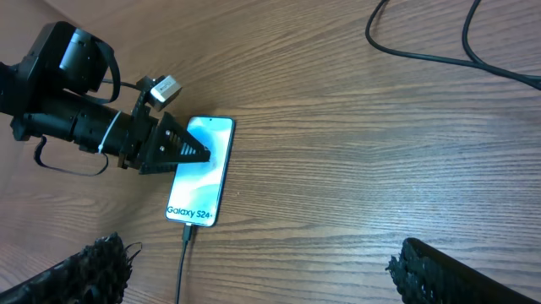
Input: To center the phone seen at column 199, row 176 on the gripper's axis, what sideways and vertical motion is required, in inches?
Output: Shift 4.0 in to the left and 5.0 in down.
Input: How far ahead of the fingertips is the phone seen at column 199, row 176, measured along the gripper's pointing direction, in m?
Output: 0.273 m.
